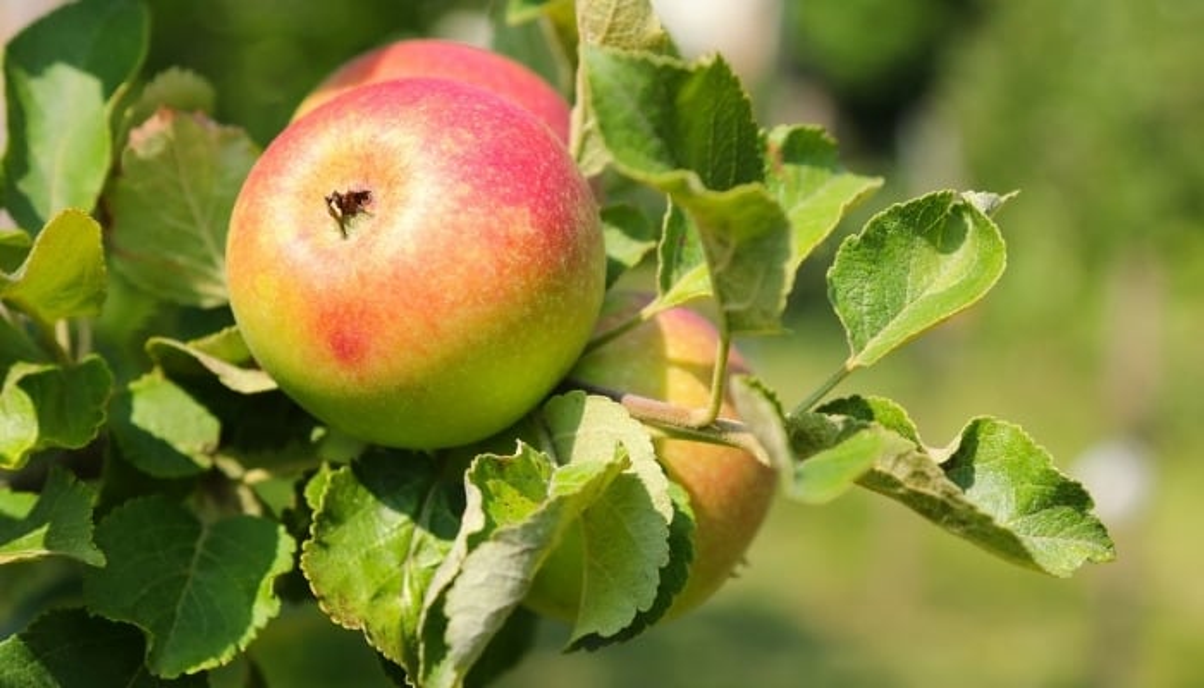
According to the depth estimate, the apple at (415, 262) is 43.2 cm from the camera.
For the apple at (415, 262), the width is 7.5 cm.
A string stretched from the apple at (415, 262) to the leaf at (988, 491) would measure 11.9 cm.
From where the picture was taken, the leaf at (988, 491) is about 43.2 cm away.
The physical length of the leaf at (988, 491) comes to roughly 6.2 cm.
